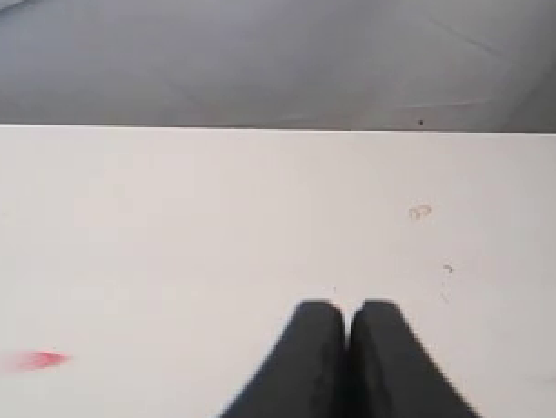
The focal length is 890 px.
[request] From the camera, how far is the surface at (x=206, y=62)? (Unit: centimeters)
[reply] Roughly 99.3 cm from the viewpoint.
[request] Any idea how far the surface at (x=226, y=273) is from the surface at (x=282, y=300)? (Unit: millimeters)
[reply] It's about 45 mm.
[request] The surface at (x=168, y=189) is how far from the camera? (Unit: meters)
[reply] The surface at (x=168, y=189) sits about 0.620 m away.
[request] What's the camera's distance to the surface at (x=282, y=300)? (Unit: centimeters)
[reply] The depth is 50.0 cm.
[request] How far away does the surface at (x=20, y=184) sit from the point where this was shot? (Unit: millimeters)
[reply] Its depth is about 634 mm.
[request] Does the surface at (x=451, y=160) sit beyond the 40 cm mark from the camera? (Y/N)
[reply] Y
